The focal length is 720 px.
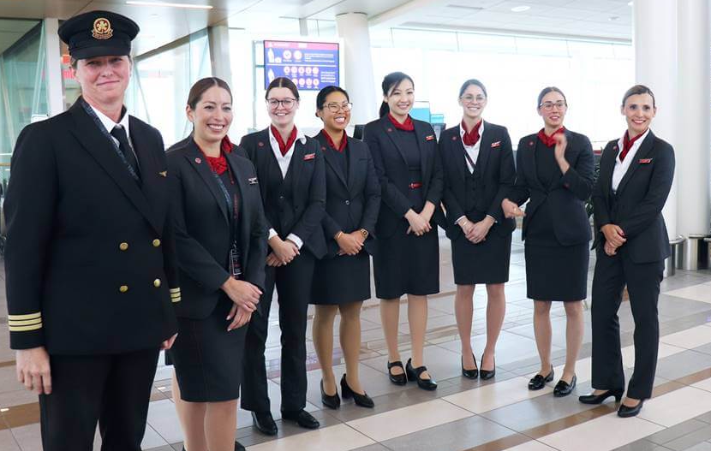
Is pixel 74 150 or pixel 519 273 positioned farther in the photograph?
pixel 519 273

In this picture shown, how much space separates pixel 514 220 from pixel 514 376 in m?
0.91

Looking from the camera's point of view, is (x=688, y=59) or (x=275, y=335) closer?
(x=275, y=335)

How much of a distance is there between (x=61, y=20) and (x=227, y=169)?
9.95 meters

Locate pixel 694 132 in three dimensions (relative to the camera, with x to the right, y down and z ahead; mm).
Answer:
(3299, -910, 7089)

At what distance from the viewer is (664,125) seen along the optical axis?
6.69m

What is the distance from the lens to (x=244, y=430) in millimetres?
3422

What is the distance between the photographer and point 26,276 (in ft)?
5.79

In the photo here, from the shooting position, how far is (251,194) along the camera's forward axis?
2.67 m

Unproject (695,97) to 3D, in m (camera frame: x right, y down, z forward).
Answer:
(3.30, -1.24, 7.07)

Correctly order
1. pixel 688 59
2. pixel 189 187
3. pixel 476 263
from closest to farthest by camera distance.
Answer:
pixel 189 187 → pixel 476 263 → pixel 688 59

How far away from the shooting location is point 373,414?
3.62 metres

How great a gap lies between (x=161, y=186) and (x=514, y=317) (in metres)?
4.14

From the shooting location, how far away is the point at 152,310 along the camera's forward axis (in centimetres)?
195

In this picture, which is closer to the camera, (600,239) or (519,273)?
(600,239)

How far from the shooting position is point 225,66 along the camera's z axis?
1190 centimetres

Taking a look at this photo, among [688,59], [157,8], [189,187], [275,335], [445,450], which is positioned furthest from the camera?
[157,8]

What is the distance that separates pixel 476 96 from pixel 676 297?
3.24 meters

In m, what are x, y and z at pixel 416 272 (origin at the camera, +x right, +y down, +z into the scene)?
(0.34, 0.26, 3.98)

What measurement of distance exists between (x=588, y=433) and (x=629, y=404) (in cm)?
35

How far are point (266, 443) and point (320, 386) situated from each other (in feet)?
2.29

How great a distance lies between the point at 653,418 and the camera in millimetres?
3556

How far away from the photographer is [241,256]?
267 cm
